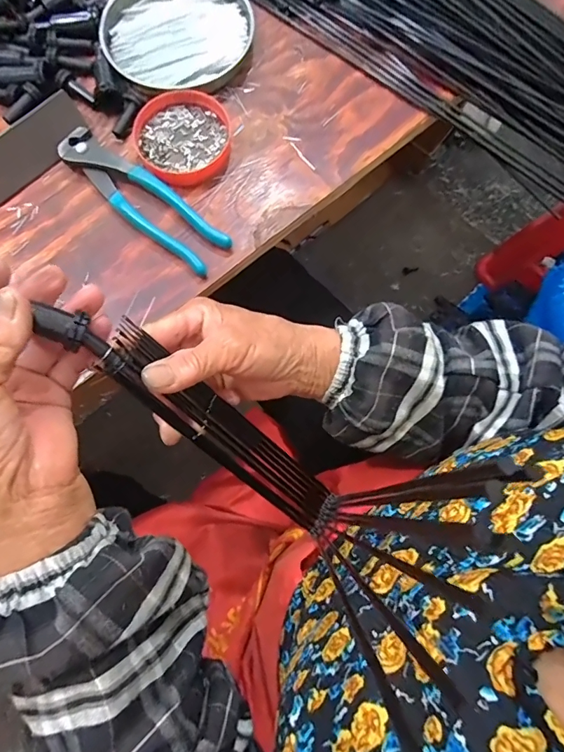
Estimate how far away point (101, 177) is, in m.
0.343
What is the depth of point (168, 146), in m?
0.352
